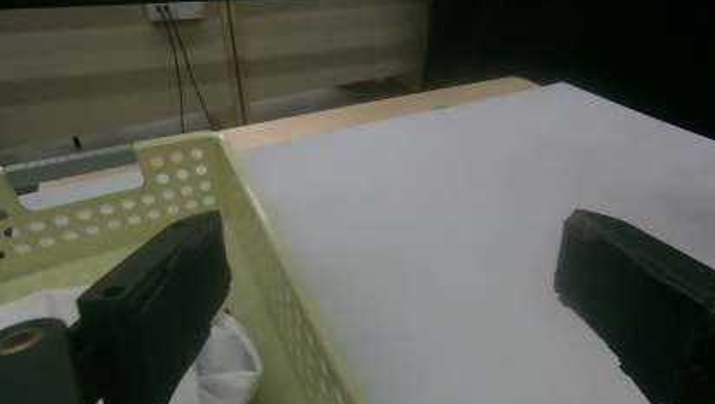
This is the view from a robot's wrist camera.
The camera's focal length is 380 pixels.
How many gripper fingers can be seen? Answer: Two fingers
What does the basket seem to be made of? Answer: Plastic
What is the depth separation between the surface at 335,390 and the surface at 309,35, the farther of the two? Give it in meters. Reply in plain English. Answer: The depth of the surface at 309,35 minus the depth of the surface at 335,390 comes out to 1.406 meters.
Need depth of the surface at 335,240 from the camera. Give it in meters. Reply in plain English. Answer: The surface at 335,240 is at a depth of 0.328 meters.
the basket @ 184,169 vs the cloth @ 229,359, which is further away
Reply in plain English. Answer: Comparing the basket @ 184,169 with the cloth @ 229,359, the object at greater depth is the basket.
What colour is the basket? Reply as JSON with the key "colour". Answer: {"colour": "yellow-green"}
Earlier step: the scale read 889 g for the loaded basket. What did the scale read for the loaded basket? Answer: The scale read 889 g for the loaded basket.
